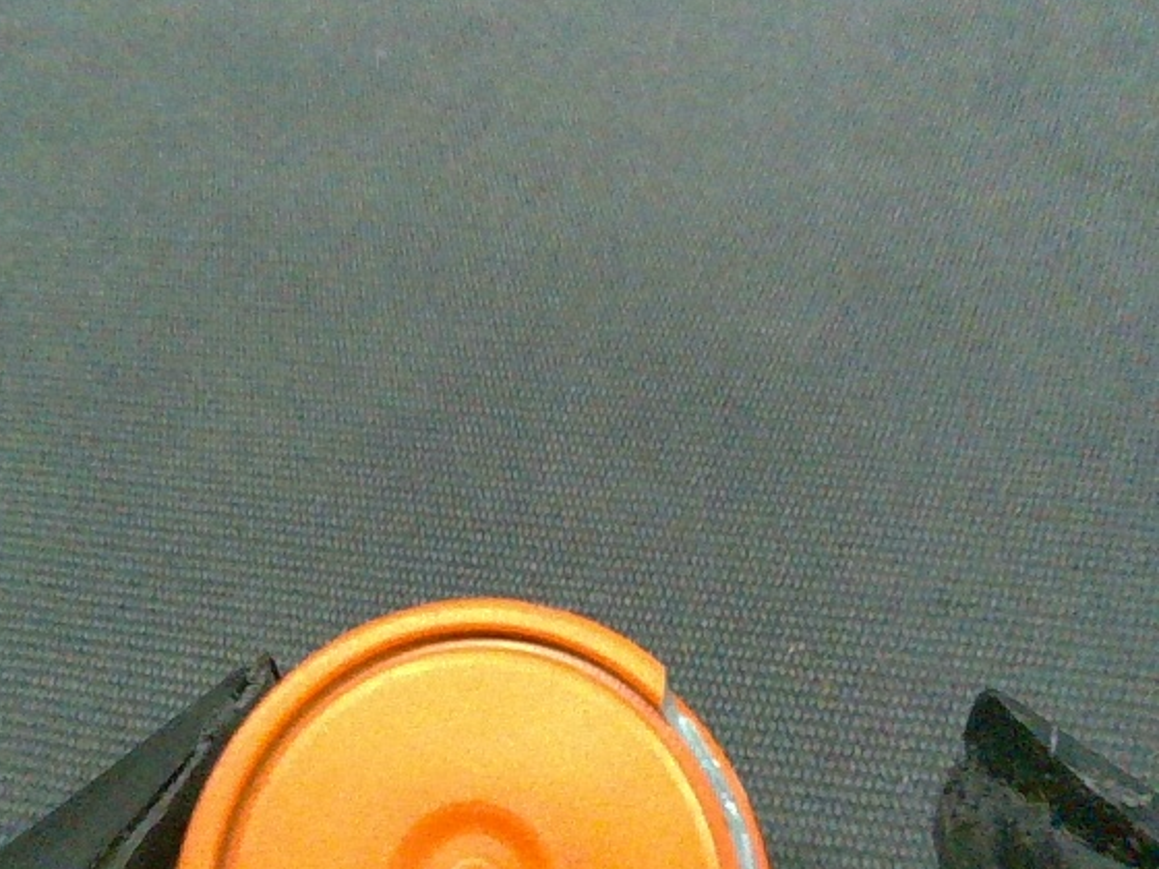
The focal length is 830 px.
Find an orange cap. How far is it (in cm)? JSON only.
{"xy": [477, 795], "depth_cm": 7.0}
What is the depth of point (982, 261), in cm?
19.6
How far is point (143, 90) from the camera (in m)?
0.249
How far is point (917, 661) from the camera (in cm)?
14.9
